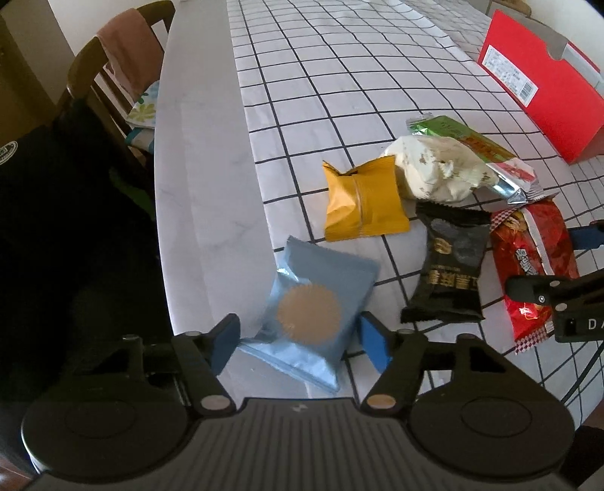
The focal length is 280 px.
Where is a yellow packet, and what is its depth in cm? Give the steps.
Pixel: (362, 199)
Endpoints: (360, 165), (367, 236)
Size in the image = √((367 - 360)² + (236 - 165)²) = 71 px
True size ≈ 4.8 cm
Depth = focal length × true size / size in the image = 280 × 4.8 / 71 = 18.9 cm
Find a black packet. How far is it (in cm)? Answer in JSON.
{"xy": [449, 268], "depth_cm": 14.5}
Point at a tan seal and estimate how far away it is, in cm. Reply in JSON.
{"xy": [313, 309], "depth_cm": 14.7}
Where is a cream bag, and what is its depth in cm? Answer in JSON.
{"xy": [438, 166], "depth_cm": 14.3}
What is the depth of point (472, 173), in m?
0.15
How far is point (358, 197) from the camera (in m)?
0.17
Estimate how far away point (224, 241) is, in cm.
18.9
